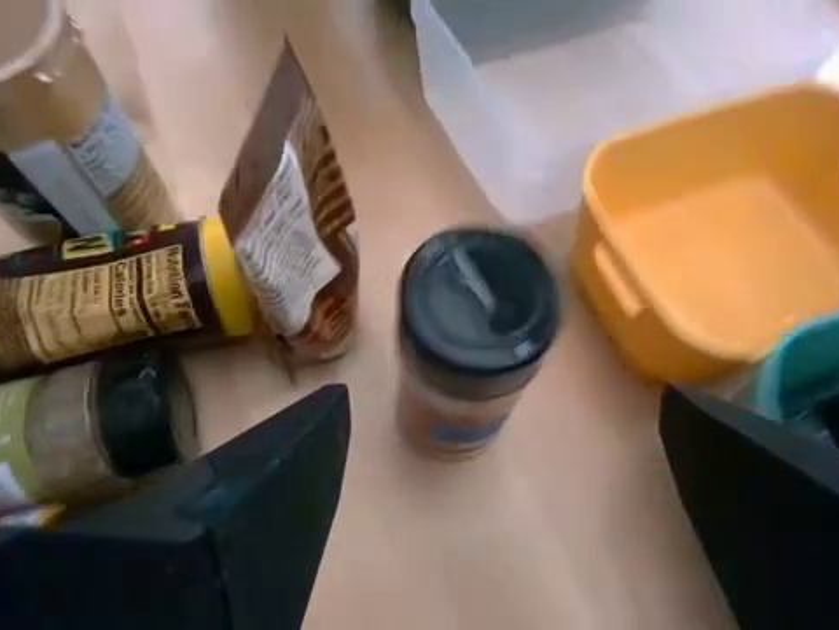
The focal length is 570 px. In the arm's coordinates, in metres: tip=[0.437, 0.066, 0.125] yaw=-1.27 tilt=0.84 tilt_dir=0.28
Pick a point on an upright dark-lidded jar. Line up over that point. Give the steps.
Upright dark-lidded jar: pixel (472, 342)
Spot straight below the gripper: (472, 516)
Gap right in the picture ≈ -0.006 m
Gap up in the picture ≈ 0.026 m
Picture right, in the arm's axes = (cos(yaw), sin(yaw)) = (cos(-1.27), sin(-1.27)) = (0.296, -0.955)
Picture up, in the arm's axes = (-sin(yaw), cos(yaw)) = (0.955, 0.296)
Move = gap right * picture right + gap up * picture up = -0.006 * (0.296, -0.955) + 0.026 * (0.955, 0.296) = (0.023, 0.013) m
New position = tip + move = (0.437, 0.066) + (0.023, 0.013) = (0.460, 0.079) m
Distance to move = sqrt(0.023^2 + 0.013^2) = 0.026 m
Lined up before moving (within 0.02 m)? 0.026 >= 0.02, so no
